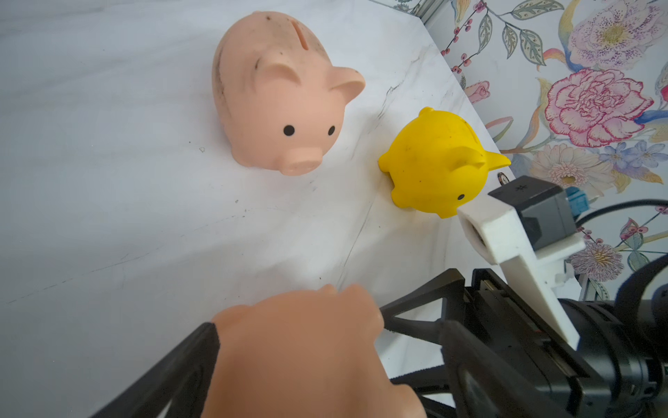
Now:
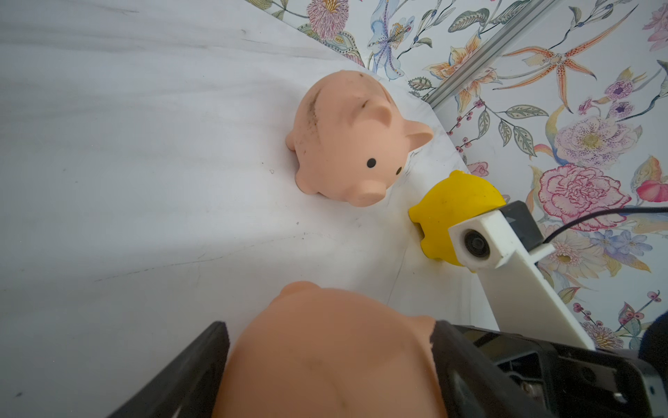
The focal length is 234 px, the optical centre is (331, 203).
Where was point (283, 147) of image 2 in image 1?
[216, 118]
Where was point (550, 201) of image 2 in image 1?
[557, 117]
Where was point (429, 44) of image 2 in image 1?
out of view
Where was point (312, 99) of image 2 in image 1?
[217, 60]
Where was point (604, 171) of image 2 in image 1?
[625, 72]
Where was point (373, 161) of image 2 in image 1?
[290, 128]
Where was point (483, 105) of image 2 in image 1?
[485, 7]
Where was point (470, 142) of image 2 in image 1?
[470, 58]
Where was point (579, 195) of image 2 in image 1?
[592, 106]
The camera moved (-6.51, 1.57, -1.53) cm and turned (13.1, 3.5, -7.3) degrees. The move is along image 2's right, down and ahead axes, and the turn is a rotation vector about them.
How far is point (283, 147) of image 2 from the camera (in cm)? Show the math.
In image 1: (216, 118)
Lens distortion: small
Corrected for the turn = (216, 118) rotated by (-13.1, -3.5, 7.3) degrees = (214, 159)
Shift in x = 214 - 283 = -69 px
Pixels from centre = 214 - 331 = -117 px
Depth = (focal length * move right - pixels from centre * move ahead) / shift = (234 * (-6.51) - (-117) * (-1.53)) / (-69) = (-1523.34 - 179.01) / (-69) = -1702.35 / (-69) = 24.7 cm
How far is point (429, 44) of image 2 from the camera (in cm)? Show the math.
In image 1: out of view, so can't triangulate
Depth by eye: about 59.8 cm
